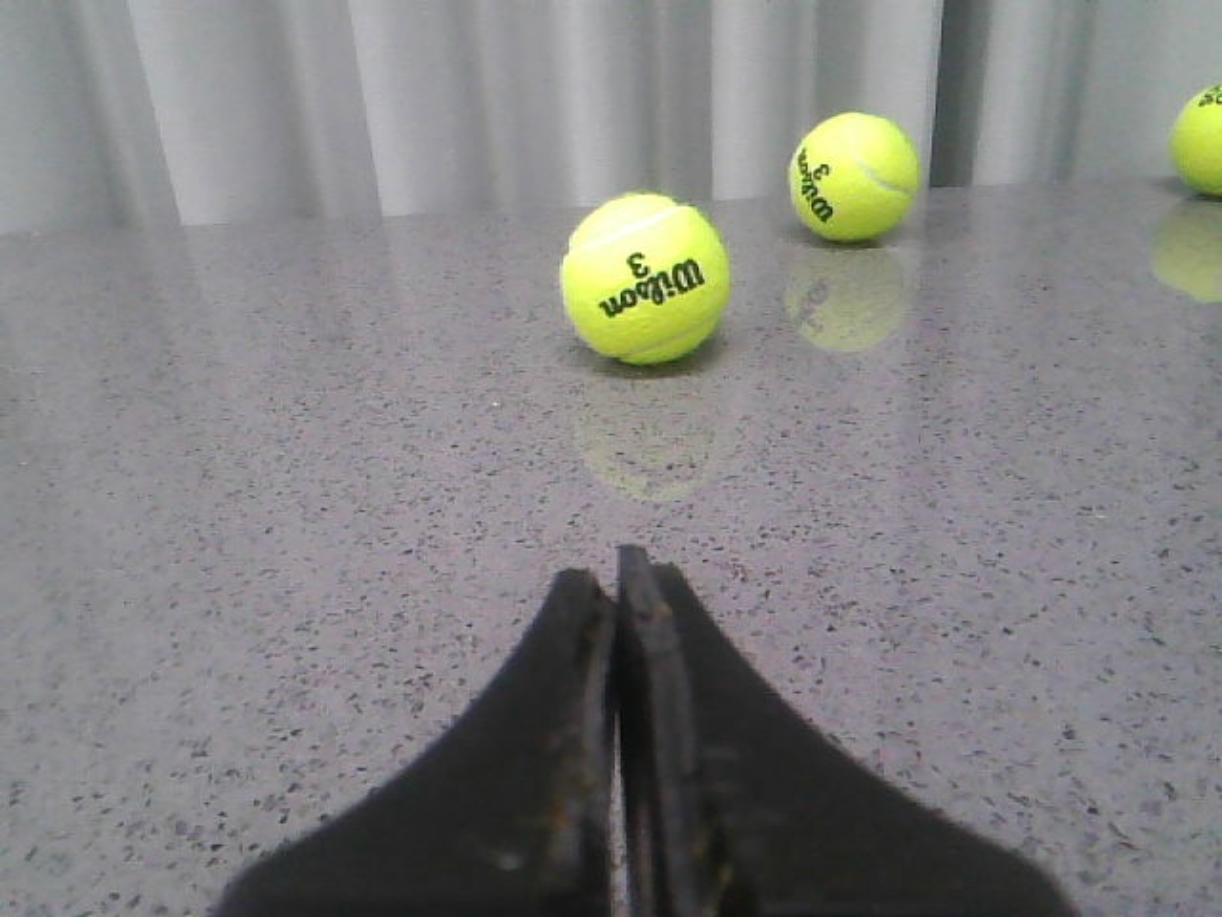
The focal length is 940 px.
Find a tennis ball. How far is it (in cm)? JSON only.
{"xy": [648, 277], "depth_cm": 33.3}
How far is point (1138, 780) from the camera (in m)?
0.182
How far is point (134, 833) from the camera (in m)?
0.184
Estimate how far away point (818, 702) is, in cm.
20.5
